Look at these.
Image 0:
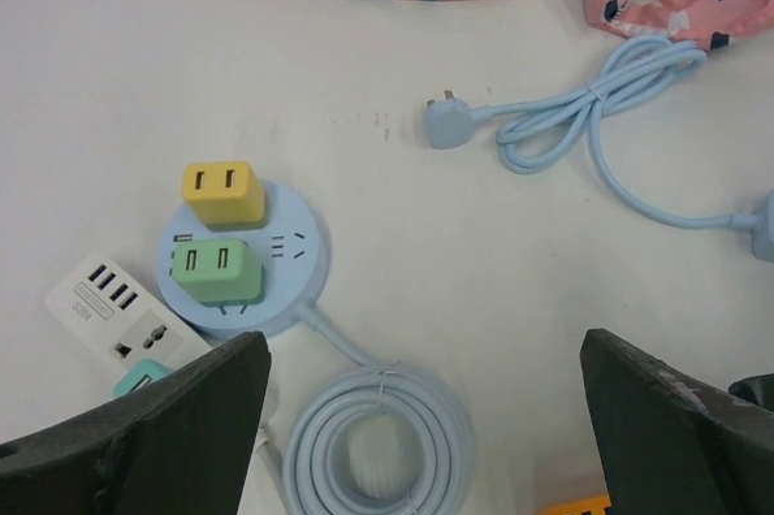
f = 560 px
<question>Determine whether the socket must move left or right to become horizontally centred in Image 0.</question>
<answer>right</answer>
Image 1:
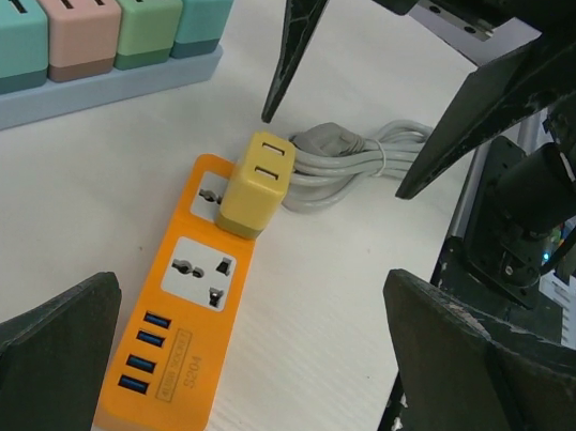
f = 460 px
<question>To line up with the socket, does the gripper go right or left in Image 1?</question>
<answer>left</answer>
